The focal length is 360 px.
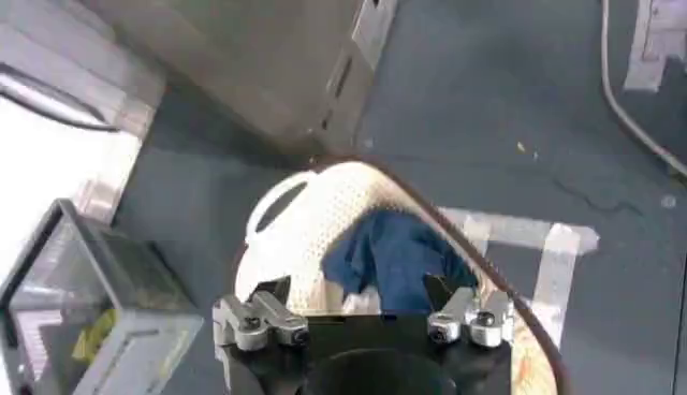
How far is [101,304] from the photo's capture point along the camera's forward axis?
655 millimetres

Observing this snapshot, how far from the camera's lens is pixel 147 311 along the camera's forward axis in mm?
513

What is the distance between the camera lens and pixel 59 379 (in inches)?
22.06

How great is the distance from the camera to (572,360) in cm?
40.8

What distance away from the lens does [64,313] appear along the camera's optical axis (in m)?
0.647

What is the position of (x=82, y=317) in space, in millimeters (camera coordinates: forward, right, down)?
(650, -485, 213)

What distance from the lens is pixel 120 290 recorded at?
1.681 ft

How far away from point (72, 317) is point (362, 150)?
2.009ft

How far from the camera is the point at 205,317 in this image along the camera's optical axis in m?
0.644

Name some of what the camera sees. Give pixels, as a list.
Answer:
- floor [537,230]
- blue cloth [392,251]

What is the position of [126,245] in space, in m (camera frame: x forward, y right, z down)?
(0.650, -0.403, 0.080)

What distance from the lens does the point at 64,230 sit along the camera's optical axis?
24.35 inches
